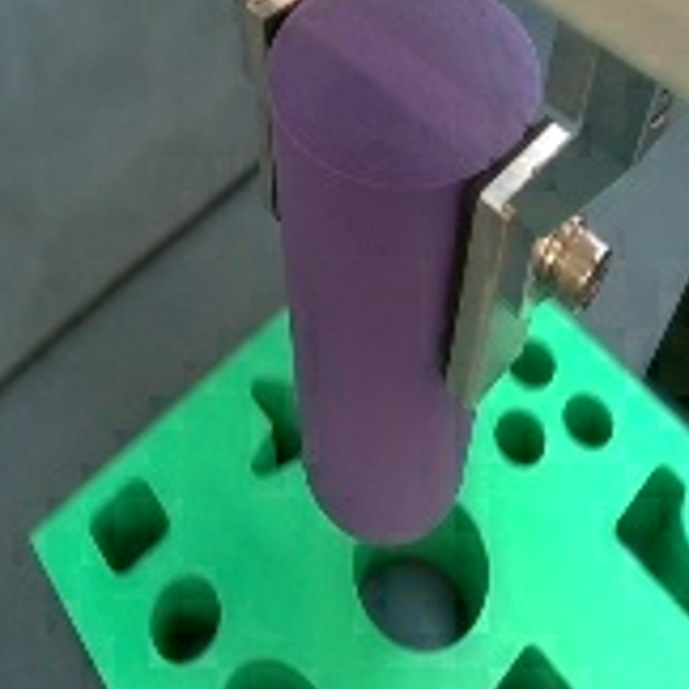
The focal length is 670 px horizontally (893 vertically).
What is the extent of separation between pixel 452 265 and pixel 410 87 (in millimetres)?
25

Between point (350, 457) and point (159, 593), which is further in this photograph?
point (159, 593)

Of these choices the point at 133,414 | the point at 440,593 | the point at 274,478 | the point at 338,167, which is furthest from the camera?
the point at 133,414

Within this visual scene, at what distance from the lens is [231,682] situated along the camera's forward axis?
0.239 m

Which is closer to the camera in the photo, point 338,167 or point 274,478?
point 338,167

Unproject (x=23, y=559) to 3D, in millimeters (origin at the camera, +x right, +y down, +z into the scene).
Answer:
(-153, 77, 311)

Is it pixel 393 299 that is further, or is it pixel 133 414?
pixel 133 414

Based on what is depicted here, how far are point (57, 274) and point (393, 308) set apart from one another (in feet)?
0.982

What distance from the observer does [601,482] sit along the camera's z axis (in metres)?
0.274

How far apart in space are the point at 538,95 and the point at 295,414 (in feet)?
0.685

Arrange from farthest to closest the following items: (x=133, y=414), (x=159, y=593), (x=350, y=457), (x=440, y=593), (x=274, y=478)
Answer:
(x=133, y=414) > (x=440, y=593) > (x=274, y=478) > (x=159, y=593) > (x=350, y=457)

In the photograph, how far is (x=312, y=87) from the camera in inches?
4.77

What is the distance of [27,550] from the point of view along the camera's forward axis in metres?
0.313

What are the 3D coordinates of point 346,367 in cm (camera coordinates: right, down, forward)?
(0.0, 0.4, 14.0)

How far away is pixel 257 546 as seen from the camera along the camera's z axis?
0.855 feet

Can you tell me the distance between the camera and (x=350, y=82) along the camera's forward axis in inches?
4.78

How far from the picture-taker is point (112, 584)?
25.2 cm

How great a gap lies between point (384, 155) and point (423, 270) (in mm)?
18

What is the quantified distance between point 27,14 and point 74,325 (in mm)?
126

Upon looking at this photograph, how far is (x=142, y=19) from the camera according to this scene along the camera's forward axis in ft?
1.293

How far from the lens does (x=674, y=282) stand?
395mm

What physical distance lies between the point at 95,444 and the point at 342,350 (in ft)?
0.798

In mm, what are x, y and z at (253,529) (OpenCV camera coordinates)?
(-37, 56, 264)
